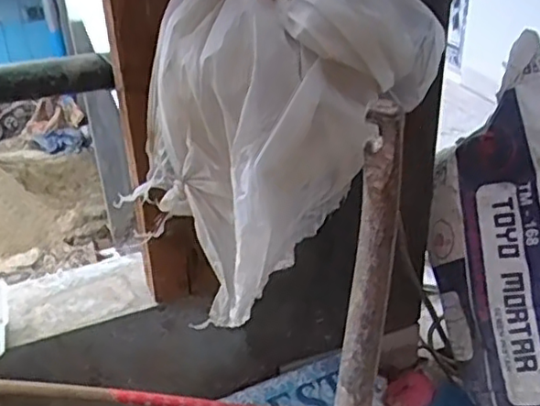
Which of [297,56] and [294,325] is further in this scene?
[294,325]

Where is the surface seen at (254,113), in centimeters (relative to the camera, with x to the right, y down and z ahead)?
(-1.5, -8.9, 64.3)

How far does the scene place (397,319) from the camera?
3.777 ft

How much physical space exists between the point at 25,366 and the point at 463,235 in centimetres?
64.4

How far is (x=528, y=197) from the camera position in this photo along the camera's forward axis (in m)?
0.91

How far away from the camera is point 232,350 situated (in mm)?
1014

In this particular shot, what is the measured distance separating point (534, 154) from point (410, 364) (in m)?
0.48

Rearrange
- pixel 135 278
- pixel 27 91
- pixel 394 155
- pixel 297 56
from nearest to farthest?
pixel 394 155, pixel 297 56, pixel 27 91, pixel 135 278

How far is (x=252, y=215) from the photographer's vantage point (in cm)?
62.4

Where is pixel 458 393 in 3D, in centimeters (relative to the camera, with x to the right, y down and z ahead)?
(34.0, 34.4, 112.4)

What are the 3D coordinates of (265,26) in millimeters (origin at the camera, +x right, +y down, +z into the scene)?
(-4, -175, 642)

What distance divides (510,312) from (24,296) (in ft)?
2.29

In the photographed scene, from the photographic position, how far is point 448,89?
7.828 feet

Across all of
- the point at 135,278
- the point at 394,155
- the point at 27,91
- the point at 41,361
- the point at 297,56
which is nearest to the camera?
the point at 394,155

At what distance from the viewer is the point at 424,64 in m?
0.73

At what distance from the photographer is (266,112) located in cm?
64.2

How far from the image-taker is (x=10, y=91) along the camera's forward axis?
762 mm

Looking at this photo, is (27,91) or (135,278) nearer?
(27,91)

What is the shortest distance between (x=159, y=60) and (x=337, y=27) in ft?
0.63

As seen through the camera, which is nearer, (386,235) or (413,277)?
(386,235)

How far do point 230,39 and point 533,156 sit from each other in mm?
518

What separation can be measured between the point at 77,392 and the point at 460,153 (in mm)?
637

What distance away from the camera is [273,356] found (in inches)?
41.14
